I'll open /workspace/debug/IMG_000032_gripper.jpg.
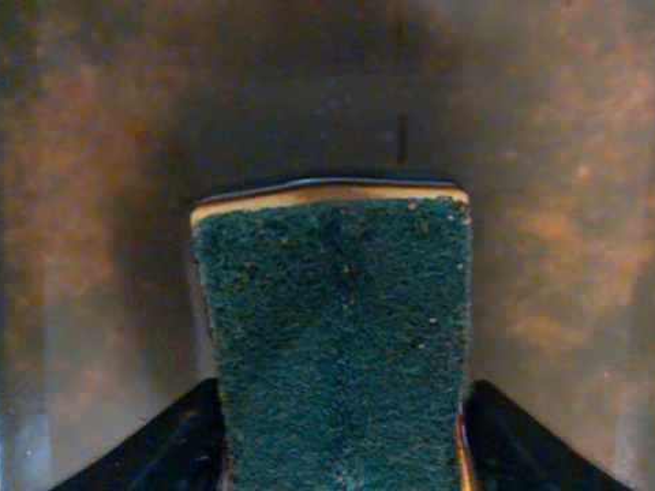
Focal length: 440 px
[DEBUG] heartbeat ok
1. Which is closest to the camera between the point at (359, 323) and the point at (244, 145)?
The point at (359, 323), I think.
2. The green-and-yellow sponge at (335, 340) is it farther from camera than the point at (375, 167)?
Nope.
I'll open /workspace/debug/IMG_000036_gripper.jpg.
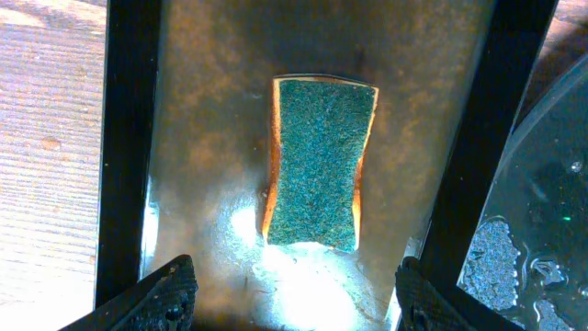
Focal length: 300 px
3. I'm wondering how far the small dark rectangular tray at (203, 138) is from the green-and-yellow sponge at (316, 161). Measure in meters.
Approximately 0.071 meters.
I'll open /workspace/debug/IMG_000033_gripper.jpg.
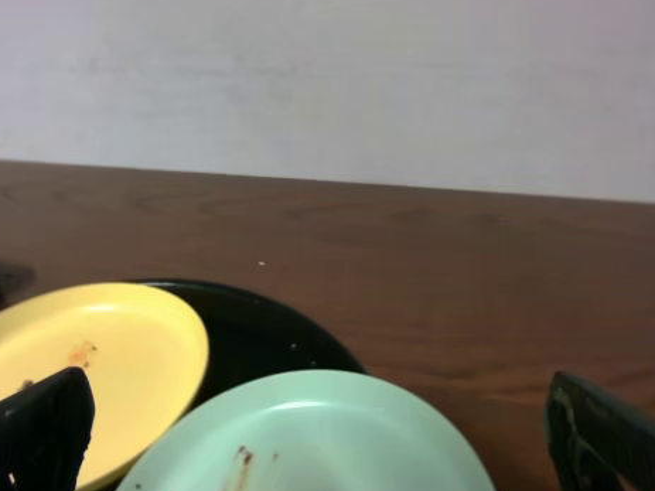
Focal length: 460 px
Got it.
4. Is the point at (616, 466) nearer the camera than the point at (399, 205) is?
Yep.
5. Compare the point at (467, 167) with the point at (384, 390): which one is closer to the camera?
Going with the point at (384, 390).
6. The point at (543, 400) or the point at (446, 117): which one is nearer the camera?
That's the point at (543, 400).
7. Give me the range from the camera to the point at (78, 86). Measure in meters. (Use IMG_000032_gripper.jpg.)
It's roughly 0.099 meters from the lens.
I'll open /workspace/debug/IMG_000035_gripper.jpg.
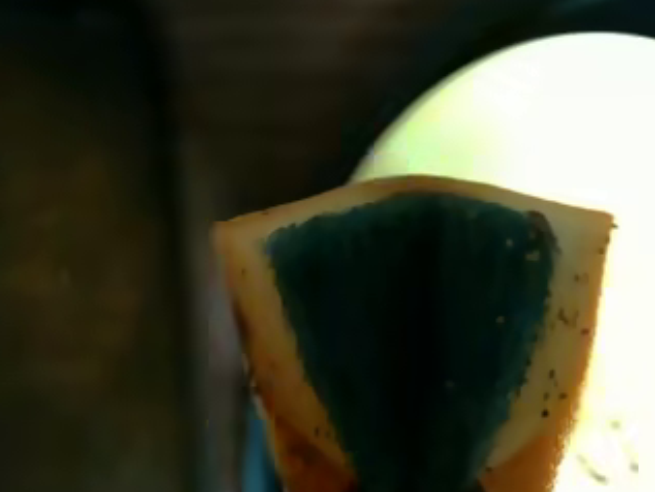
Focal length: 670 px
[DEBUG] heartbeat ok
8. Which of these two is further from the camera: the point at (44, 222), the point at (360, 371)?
I think the point at (44, 222).
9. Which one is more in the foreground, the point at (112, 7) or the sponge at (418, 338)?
Looks like the sponge at (418, 338).
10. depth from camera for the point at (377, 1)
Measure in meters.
The depth is 0.210 meters.
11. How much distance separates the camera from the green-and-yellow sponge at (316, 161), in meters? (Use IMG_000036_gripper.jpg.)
The depth is 0.148 meters.
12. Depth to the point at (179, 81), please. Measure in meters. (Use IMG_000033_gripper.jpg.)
It's 0.586 meters away.
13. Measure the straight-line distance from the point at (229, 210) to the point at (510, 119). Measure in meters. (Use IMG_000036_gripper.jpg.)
I get 0.156 meters.
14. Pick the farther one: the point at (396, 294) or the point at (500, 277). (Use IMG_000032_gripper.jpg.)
The point at (500, 277), it's more distant.
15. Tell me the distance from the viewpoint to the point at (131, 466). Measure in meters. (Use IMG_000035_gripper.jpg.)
0.203 meters, roughly.
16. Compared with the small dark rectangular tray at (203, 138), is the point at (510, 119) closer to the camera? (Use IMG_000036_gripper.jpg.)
Yep.
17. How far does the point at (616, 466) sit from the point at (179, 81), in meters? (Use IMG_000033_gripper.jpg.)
The distance is about 0.616 meters.
